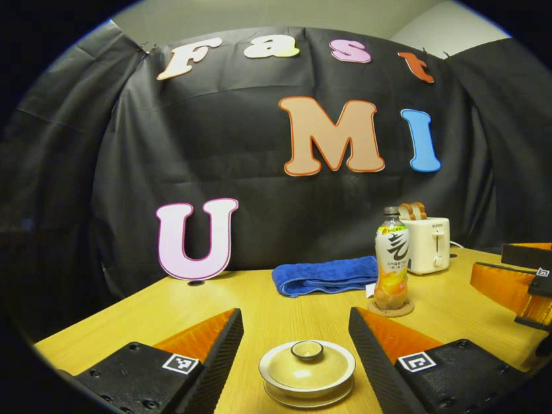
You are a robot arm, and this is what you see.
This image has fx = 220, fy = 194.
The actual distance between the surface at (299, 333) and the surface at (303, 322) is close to 36 millimeters.
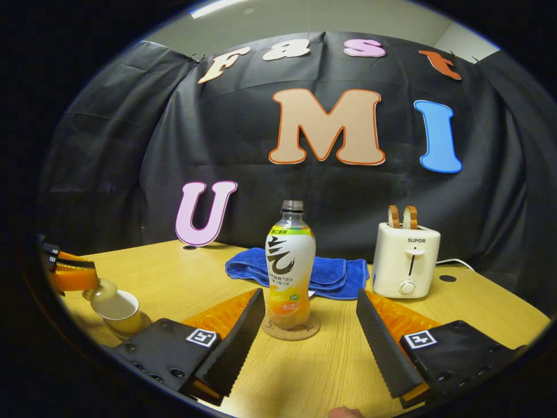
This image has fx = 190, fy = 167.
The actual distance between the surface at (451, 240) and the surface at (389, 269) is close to 286 millimeters.
